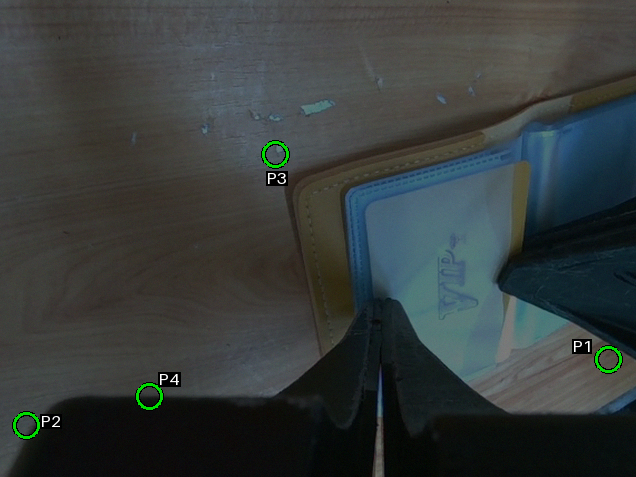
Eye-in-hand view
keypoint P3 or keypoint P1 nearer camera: Keypoint P3.
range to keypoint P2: 12.3 cm.
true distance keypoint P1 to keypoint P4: 25.4 cm.
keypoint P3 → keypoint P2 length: 8.8 cm.
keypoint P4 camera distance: 13.4 cm.
